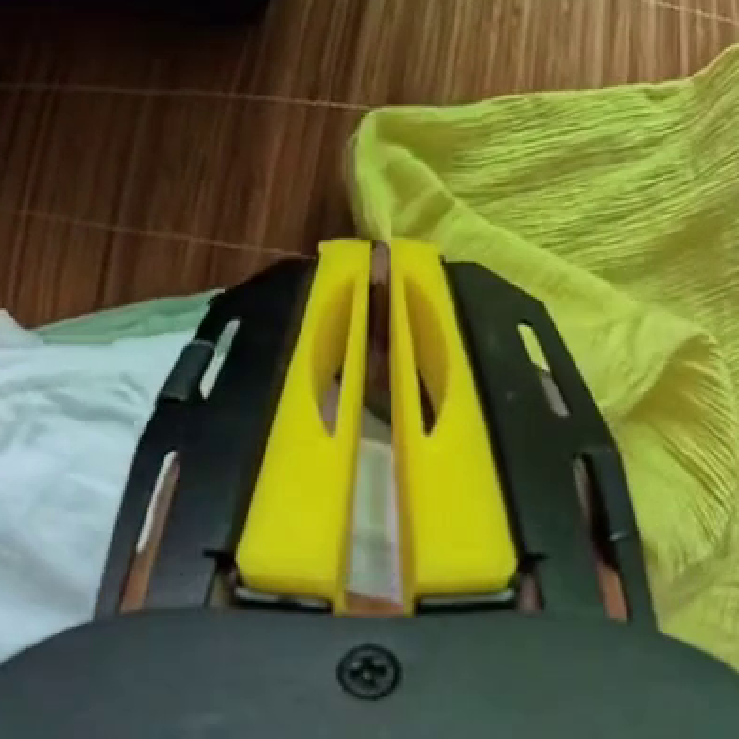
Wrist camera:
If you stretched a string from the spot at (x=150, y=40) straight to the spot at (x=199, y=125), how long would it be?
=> About 6.2 centimeters
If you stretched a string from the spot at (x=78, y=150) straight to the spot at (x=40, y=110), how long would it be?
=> About 4.1 centimeters
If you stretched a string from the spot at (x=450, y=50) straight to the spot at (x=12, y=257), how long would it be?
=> About 26.6 centimeters
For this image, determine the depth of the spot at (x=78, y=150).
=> About 24.6 centimeters
